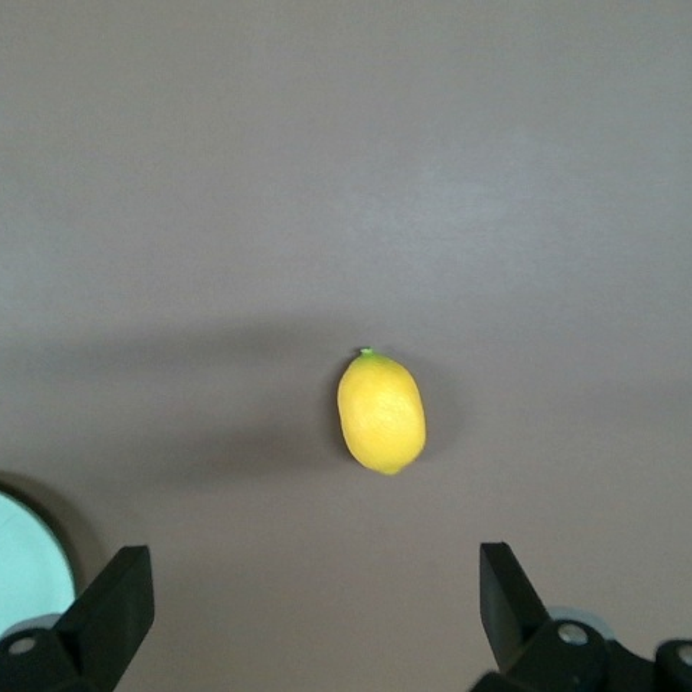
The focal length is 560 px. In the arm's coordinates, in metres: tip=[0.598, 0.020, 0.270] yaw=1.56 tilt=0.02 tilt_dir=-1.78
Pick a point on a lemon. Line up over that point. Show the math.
Lemon: pixel (381, 407)
Spot straight below the gripper: (341, 400)
Error right in the image ≈ 0.027 m
Error up in the image ≈ -0.002 m
Image right, in the arm's axes = (cos(yaw), sin(yaw)) = (cos(1.56), sin(1.56)) = (0.011, 1.000)
Image up, in the arm's axes = (-sin(yaw), cos(yaw)) = (-1.000, 0.011)
Move = error right · image right + error up · image up = 0.027 · (0.011, 1.000) + (-0.002) · (-1.000, 0.011) = (0.002, 0.027) m
New position = tip + move = (0.598, 0.020) + (0.002, 0.027) = (0.600, 0.047) m
Distance to move = √(0.002² + 0.027²) = 0.027 m
Already lined up (within 0.02 m)? 0.027 ≥ 0.02, so no
